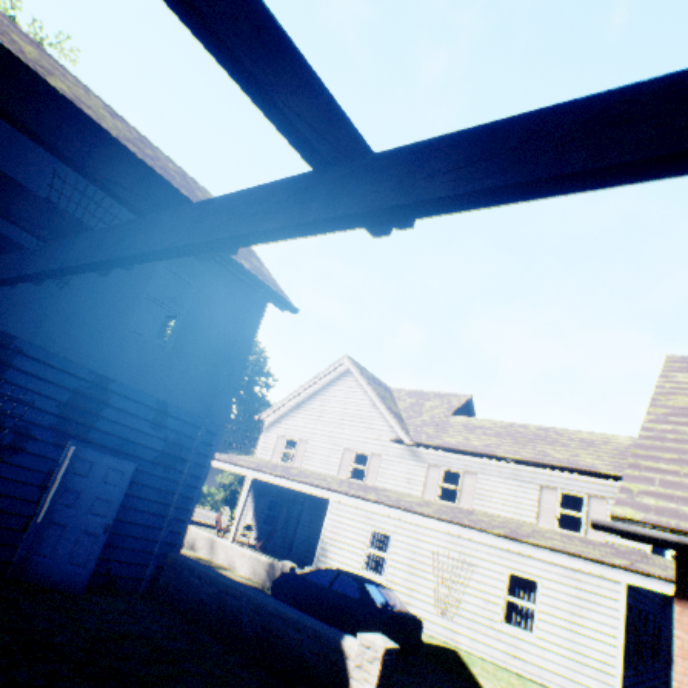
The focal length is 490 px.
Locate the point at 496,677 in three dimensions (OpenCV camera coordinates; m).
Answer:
(4.12, 9.14, 14.46)

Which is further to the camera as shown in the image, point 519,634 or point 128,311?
point 519,634

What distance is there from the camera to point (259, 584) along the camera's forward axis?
18414 millimetres

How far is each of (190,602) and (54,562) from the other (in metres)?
2.57

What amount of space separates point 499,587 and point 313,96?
17553 mm

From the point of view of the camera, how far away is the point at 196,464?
10.6 meters

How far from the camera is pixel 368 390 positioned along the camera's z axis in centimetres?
2749

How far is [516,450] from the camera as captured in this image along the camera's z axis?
74.5 feet

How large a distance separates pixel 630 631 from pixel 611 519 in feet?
37.5

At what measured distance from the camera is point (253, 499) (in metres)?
29.2

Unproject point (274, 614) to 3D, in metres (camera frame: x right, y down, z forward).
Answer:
(-1.16, 4.40, 8.27)

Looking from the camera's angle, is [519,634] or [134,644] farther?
[519,634]

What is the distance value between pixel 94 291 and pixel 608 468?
19.7 metres

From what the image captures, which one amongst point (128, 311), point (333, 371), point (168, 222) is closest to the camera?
point (168, 222)

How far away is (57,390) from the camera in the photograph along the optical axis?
8220mm

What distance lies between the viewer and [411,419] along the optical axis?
1090 inches

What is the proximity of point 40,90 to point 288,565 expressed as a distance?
19173mm

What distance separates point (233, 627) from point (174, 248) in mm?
8909

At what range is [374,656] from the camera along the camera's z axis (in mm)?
7141

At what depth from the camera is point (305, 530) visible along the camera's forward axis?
86.7 ft

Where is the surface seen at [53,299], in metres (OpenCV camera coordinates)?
(-5.01, -0.78, 8.09)

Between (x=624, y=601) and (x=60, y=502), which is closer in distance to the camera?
(x=60, y=502)

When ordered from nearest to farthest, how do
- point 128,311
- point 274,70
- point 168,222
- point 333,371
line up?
point 274,70, point 168,222, point 128,311, point 333,371
